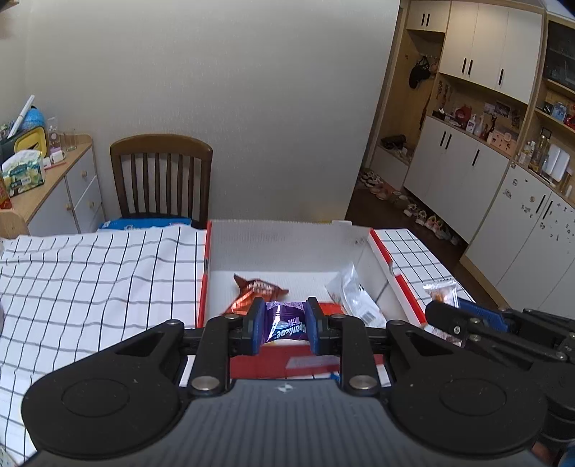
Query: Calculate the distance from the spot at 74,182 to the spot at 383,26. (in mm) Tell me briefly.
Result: Roughly 1381 mm.
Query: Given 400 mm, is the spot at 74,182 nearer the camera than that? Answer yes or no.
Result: No
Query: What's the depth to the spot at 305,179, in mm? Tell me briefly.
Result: 1262 mm.
